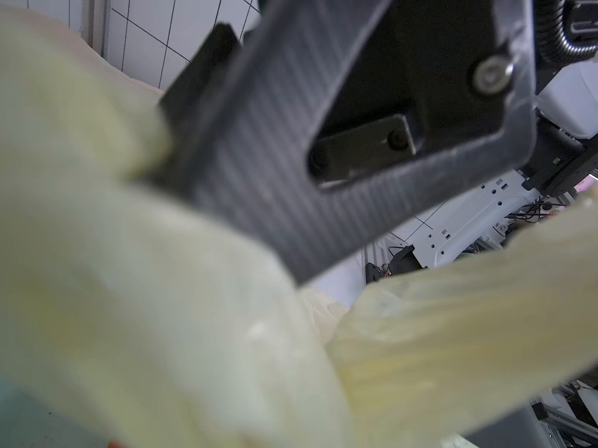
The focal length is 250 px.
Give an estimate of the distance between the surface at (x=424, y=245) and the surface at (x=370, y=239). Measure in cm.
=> Just about 41.3 centimetres.
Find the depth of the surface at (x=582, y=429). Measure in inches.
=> The surface at (x=582, y=429) sits about 21.0 inches away.
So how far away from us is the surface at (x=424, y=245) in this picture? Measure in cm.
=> About 41.0 centimetres from the camera.
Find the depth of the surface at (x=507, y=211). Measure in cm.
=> Close to 32.7 centimetres.
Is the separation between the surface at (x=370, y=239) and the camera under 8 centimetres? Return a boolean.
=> true
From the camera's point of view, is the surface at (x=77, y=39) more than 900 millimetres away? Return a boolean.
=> false
